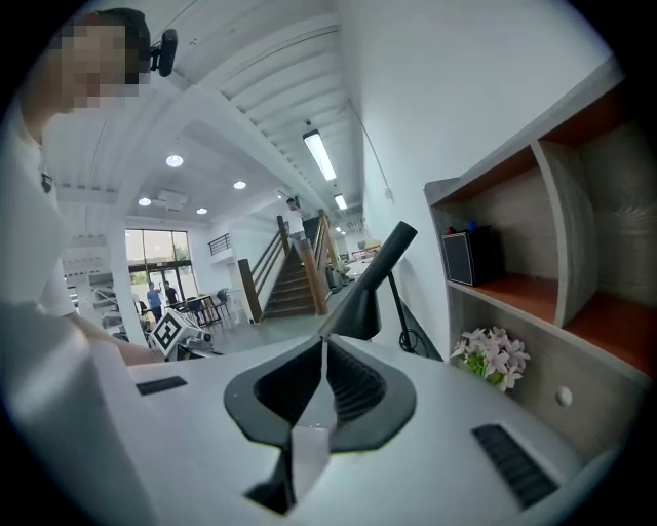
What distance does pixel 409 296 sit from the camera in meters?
1.600

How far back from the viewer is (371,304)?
1.045ft

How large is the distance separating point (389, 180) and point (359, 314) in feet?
4.169

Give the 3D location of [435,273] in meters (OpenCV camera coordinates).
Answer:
(0.610, 0.067, 0.786)

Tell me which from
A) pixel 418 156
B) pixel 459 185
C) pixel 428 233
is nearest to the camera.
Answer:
pixel 459 185

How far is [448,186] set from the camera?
32.8 centimetres

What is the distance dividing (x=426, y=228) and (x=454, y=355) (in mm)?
648

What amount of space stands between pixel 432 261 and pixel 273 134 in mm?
2185

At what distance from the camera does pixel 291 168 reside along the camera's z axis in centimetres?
228.4

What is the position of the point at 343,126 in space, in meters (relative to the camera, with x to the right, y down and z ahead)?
(0.184, -1.782, 1.652)

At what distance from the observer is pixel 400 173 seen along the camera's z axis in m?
0.880

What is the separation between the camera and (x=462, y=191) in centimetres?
25.0

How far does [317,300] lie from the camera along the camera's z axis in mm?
2495

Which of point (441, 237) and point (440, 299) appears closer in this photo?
point (441, 237)

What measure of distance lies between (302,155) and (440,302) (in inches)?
100.67

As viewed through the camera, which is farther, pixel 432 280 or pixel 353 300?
pixel 432 280

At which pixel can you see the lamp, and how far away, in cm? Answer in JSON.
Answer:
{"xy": [366, 296], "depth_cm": 31.8}

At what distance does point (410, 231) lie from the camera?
27.7 cm
